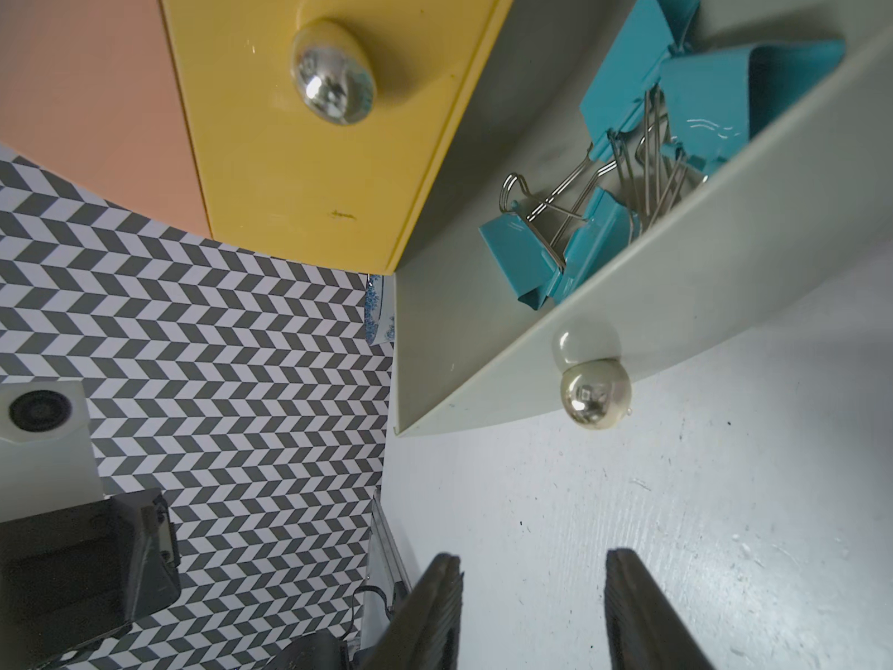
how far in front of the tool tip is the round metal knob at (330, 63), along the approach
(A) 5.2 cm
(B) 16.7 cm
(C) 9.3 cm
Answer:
A
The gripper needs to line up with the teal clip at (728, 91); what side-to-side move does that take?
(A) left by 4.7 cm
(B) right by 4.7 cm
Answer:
B
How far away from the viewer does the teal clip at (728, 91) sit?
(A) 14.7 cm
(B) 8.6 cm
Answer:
B
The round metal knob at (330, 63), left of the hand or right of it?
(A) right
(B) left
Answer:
B
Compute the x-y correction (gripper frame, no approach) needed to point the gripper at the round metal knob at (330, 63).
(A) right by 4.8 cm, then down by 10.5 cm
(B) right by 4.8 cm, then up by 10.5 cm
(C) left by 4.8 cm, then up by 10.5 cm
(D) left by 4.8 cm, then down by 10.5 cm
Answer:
C
